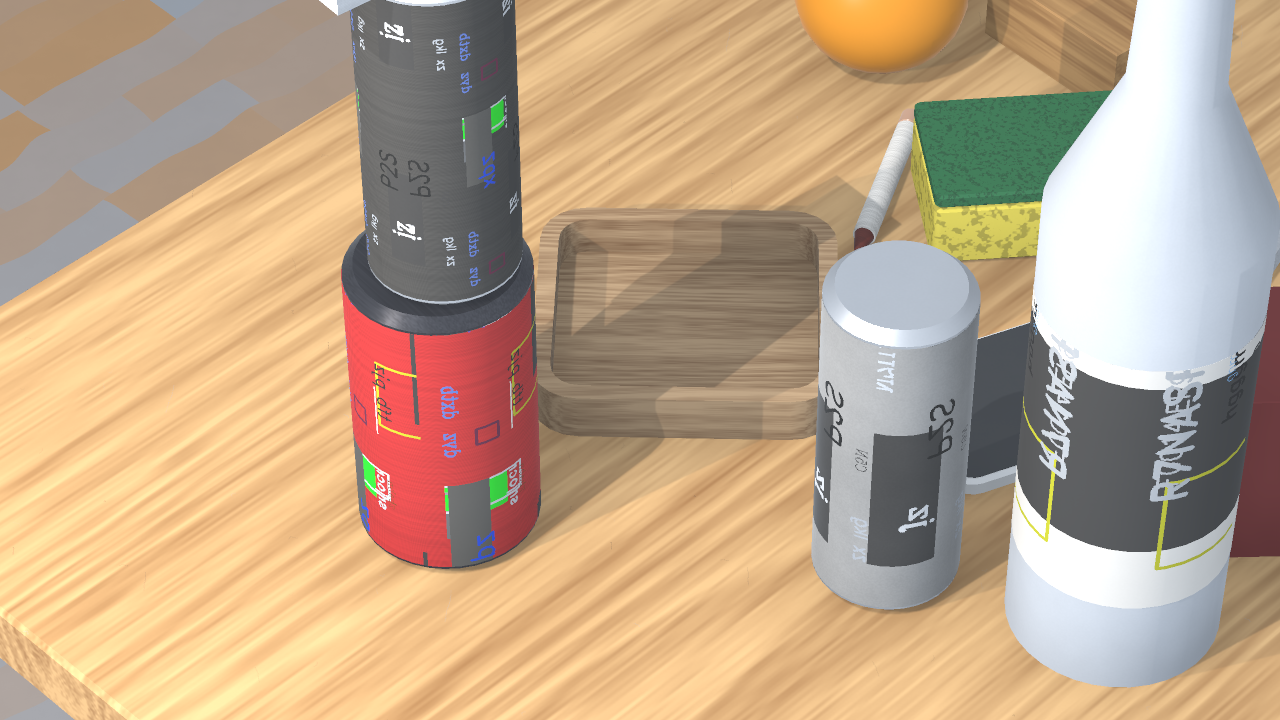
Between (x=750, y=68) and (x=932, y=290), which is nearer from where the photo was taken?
(x=932, y=290)

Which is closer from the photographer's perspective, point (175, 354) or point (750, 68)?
point (175, 354)

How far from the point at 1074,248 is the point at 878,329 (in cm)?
8.3

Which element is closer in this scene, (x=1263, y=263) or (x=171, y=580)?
(x=1263, y=263)

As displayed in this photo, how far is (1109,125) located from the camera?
114.5 centimetres

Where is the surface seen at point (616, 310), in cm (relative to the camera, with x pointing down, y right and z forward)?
(-1.9, -0.9, 141.4)

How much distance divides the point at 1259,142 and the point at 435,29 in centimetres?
46.2

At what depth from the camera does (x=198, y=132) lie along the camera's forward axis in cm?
269.2

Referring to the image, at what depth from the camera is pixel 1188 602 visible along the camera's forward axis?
1.25 m

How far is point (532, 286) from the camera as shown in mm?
1257

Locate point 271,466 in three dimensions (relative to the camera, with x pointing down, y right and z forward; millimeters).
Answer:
(39, -136, 1356)

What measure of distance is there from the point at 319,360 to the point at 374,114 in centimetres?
22.7

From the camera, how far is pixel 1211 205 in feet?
3.74

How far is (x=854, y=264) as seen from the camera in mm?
1235

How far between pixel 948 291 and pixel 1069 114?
0.25 m

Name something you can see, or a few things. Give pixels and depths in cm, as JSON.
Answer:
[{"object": "tray", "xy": [681, 322], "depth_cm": 140.9}, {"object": "pen", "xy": [885, 182], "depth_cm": 145.9}]

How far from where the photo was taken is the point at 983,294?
4.673ft

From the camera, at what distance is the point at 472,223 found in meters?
1.21
